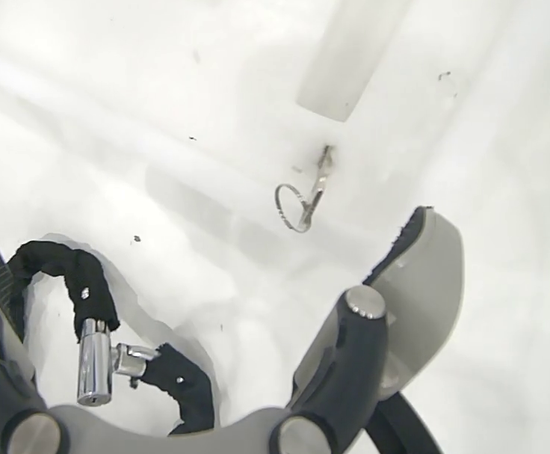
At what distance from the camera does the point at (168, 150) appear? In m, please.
Estimated at 0.166 metres.

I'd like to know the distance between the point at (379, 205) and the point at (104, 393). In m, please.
Just about 0.164 metres.

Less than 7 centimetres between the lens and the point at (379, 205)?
Nope.

